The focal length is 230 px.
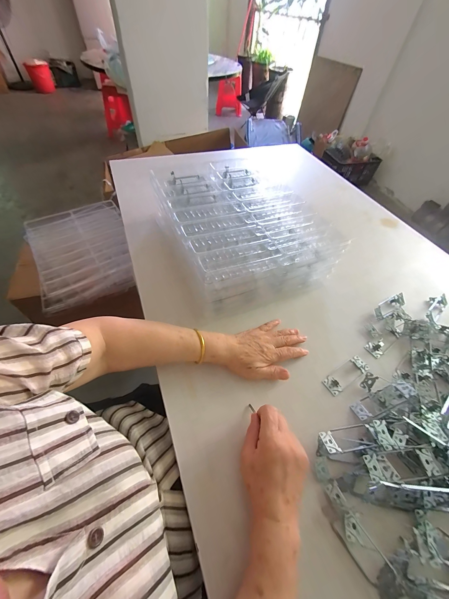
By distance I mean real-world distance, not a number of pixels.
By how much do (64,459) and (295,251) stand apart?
501mm

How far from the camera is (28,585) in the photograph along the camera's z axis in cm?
15.7

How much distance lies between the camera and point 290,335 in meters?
0.491

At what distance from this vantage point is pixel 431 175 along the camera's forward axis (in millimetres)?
1953

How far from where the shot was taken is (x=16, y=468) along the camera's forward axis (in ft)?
0.592

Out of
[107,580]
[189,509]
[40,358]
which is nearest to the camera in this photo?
[107,580]

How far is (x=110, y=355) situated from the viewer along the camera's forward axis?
0.372m

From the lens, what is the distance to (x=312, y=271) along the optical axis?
1.789ft

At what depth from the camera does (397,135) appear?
198.7 cm

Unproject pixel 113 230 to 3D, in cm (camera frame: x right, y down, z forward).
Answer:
(-41.2, -25.7, 87.0)

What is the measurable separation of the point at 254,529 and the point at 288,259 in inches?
17.18

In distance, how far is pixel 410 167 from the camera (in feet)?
6.674

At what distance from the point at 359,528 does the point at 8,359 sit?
48.6cm

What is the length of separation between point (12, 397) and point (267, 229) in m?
0.511

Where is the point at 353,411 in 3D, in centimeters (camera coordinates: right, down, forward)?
(23.3, 20.2, 42.2)

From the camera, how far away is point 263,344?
455 mm

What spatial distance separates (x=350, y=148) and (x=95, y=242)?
2383 millimetres

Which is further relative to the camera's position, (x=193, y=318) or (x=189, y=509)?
(x=193, y=318)

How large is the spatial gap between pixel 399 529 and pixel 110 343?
0.497 meters

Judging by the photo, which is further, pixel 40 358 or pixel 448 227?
pixel 448 227

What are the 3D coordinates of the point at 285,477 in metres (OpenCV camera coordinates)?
(0.080, 0.232, 0.306)

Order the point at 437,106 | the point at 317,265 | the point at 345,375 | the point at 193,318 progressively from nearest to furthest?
the point at 345,375, the point at 317,265, the point at 193,318, the point at 437,106

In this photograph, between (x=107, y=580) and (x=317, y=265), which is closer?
(x=107, y=580)
